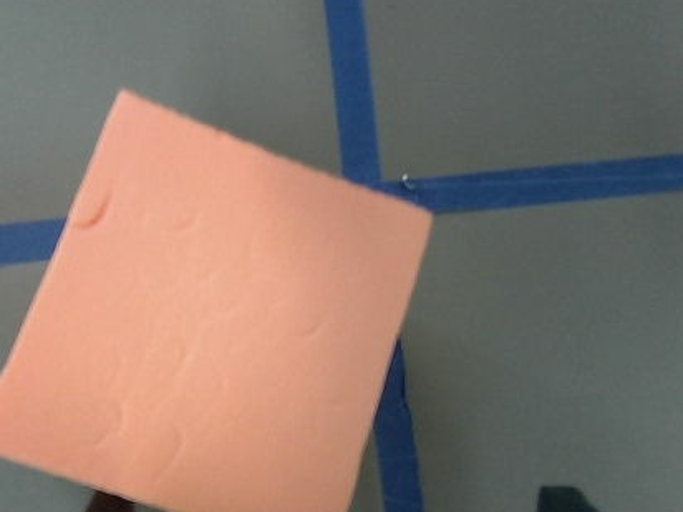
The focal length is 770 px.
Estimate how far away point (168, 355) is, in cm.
13.2
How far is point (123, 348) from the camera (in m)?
0.13
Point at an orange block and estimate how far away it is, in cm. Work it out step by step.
Position in the image: (209, 323)
Edges: (149, 504), (287, 159)
Size in the image = √((287 - 149)² + (504 - 159)²) = 372 px
Real size ≈ 6.5 cm
Distance = focal length · real size / size in the image = 770 · 6.5 / 372 = 13.5 cm
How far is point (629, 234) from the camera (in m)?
0.21
